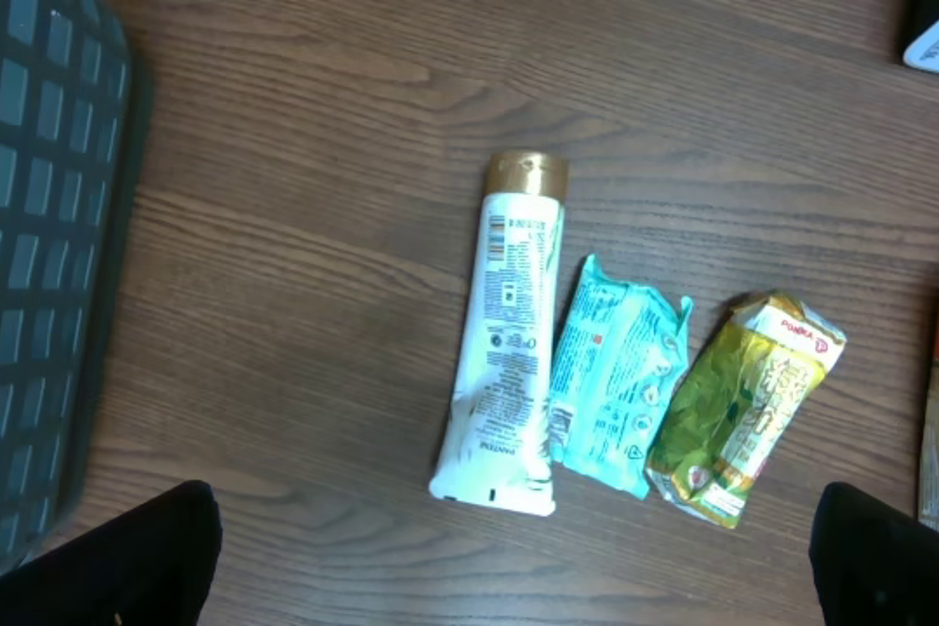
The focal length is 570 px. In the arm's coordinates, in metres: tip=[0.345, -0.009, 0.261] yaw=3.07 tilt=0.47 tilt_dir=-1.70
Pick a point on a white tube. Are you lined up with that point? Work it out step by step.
White tube: at (494, 459)
Where the gripper would land: (492, 376)
Offset right in the picture ≈ 0.002 m
Offset up in the picture ≈ -0.048 m
Picture right, in the arm's axes = (cos(yaw), sin(yaw)) = (cos(3.07), sin(3.07)) = (-0.997, 0.072)
Picture up, in the arm's axes = (-sin(yaw), cos(yaw)) = (-0.072, -0.997)
Move = offset right × picture right + offset up × picture up = 0.002 × (-0.997, 0.072) + (-0.048) × (-0.072, -0.997) = (0.001, 0.048) m
New position = tip + move = (0.345, -0.009) + (0.001, 0.048) = (0.346, 0.039) m
Distance to move = √(0.001² + 0.048²) = 0.048 m
Lined up (within 0.02 m)? 0.048 ≥ 0.02, so no
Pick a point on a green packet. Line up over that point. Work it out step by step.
Green packet: at (621, 355)
Where the gripper would land: (492, 376)
Offset right in the picture ≈ 0.078 m
Offset up in the picture ≈ 0.014 m
Picture right, in the arm's axes = (cos(yaw), sin(yaw)) = (cos(3.07), sin(3.07)) = (-0.997, 0.072)
Picture up, in the arm's axes = (-sin(yaw), cos(yaw)) = (-0.072, -0.997)
Move = offset right × picture right + offset up × picture up = 0.078 × (-0.997, 0.072) + 0.014 × (-0.072, -0.997) = (-0.079, -0.008) m
New position = tip + move = (0.345, -0.009) + (-0.079, -0.008) = (0.266, -0.017) m
Distance to move = √((-0.079)² + (-0.008)²) = 0.079 m
Already lined up (within 0.02 m)? 0.079 ≥ 0.02, so no
